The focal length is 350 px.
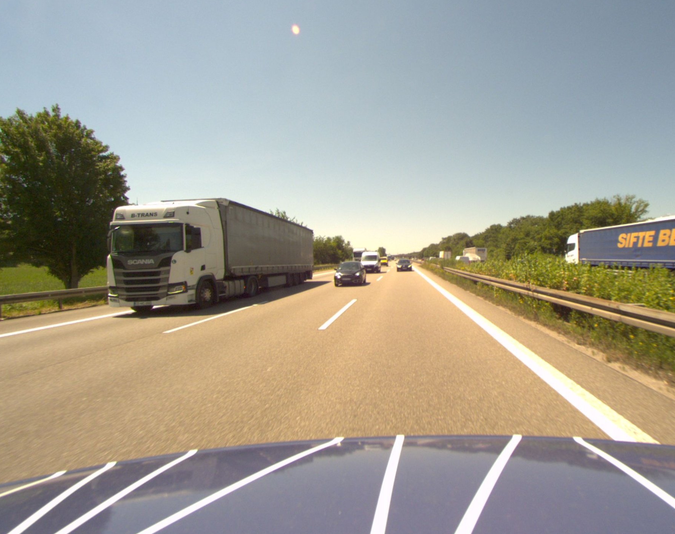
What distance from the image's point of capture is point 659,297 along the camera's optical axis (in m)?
4.89

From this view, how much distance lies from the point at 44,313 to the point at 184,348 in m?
11.4

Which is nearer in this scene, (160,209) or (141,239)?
(160,209)

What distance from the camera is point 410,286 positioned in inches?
763

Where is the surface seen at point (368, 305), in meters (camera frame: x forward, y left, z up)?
(12.44, -1.20, -1.39)

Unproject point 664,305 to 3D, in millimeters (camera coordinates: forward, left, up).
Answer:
(5002, -5575, -659)

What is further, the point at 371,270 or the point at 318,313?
the point at 371,270

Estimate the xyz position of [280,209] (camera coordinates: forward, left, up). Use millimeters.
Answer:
(52873, 7867, 8421)

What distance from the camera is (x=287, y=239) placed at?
70.3ft

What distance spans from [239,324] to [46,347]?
12.4 feet

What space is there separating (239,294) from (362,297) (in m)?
5.09

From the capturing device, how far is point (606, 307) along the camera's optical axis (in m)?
5.65

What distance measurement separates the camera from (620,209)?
55.4 m

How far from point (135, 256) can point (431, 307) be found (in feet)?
31.0

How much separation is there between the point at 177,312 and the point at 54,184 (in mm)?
12430

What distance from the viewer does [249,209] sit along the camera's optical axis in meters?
16.5

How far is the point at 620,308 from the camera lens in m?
5.28

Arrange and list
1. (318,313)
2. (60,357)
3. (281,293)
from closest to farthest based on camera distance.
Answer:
(60,357)
(318,313)
(281,293)

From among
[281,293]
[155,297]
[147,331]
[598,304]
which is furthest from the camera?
[281,293]

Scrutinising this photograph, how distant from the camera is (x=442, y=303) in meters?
11.9

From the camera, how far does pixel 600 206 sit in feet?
188

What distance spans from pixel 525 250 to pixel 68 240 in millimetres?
69902

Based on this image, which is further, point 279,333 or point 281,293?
point 281,293
